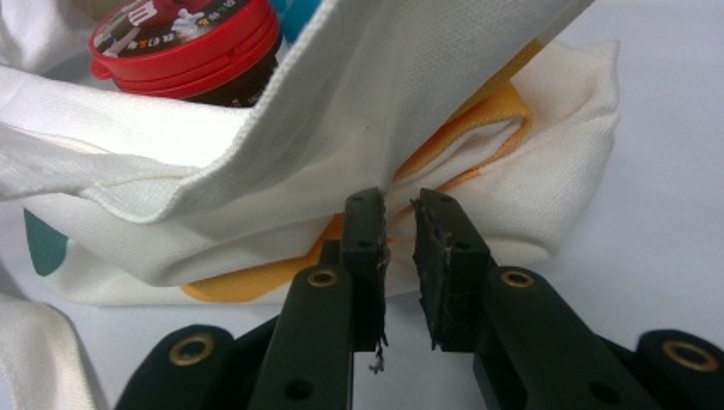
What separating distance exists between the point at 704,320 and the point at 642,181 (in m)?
0.054

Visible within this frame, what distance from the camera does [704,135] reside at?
0.148m

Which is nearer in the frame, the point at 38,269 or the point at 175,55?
the point at 175,55

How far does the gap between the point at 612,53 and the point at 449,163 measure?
63mm

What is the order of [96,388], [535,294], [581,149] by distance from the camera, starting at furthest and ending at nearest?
[96,388]
[581,149]
[535,294]

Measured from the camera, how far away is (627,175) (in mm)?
148

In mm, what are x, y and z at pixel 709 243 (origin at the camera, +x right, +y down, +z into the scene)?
(119, 13, 125)

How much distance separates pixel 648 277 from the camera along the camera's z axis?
12.4 centimetres

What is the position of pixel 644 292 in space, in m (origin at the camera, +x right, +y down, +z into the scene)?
(0.094, 0.029, 0.121)

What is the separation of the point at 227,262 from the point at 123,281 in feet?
0.205

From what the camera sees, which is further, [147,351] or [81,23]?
[81,23]

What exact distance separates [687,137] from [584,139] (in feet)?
0.276

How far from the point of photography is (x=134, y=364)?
5.23 inches

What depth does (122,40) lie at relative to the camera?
117mm

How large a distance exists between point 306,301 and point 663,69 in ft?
0.671

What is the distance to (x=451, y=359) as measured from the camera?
0.394ft

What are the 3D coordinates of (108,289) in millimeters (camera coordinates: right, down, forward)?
(-98, 32, 143)

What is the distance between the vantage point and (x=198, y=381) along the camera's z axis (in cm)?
5.1

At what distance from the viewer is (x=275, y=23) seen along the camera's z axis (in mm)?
130

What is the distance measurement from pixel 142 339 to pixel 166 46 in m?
0.105

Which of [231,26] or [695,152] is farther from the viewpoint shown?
[695,152]

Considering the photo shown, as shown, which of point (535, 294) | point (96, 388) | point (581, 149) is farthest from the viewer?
point (96, 388)

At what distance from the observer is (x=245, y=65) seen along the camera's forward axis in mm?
121
